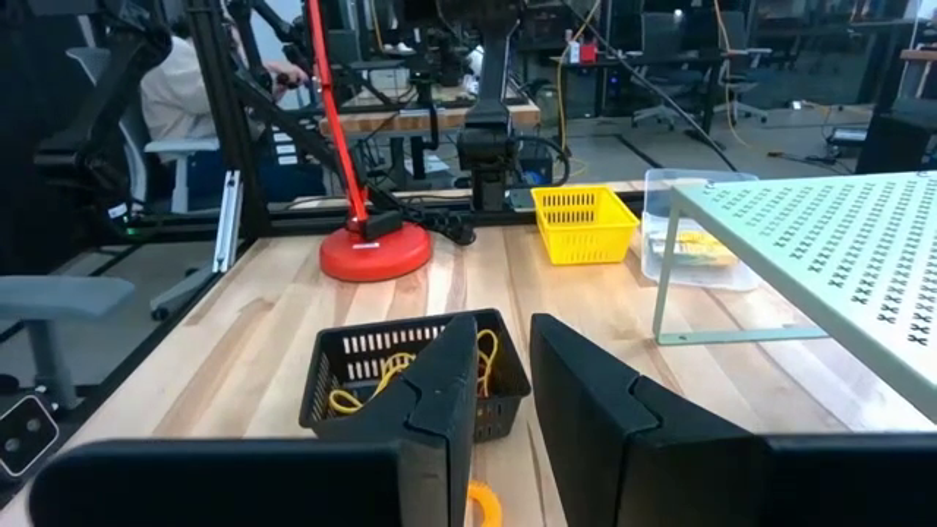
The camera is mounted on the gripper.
Is the black basket located at (353, 349) right of the gripper or left of it?
Answer: Confirmed: left.
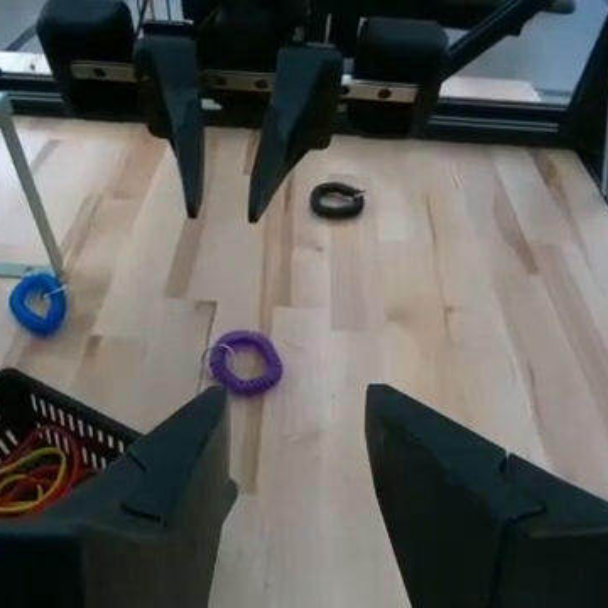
Is the black basket located at (14, 406) right of the gripper or left of it?
Answer: Confirmed: left.
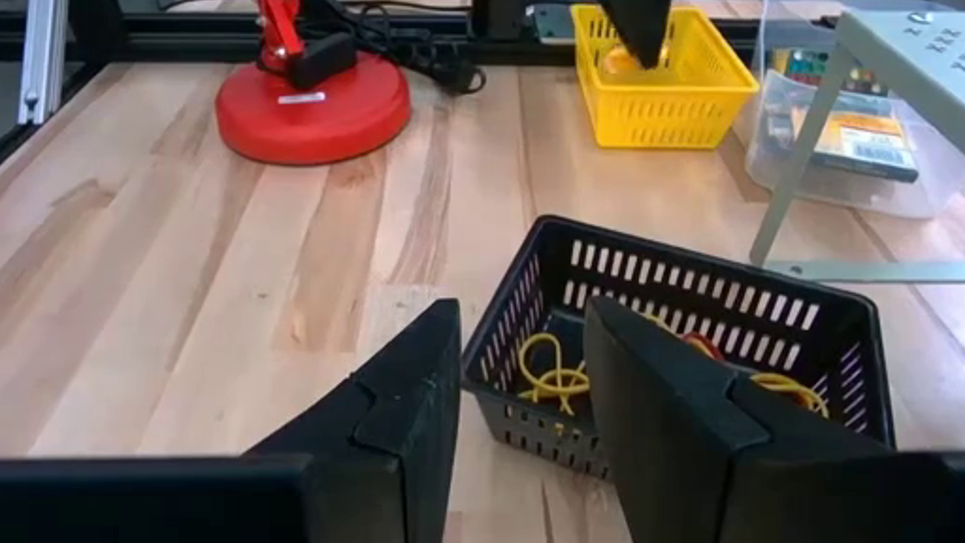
Is the black basket located at (792, 327) right of the gripper or left of it?
Answer: Confirmed: right.
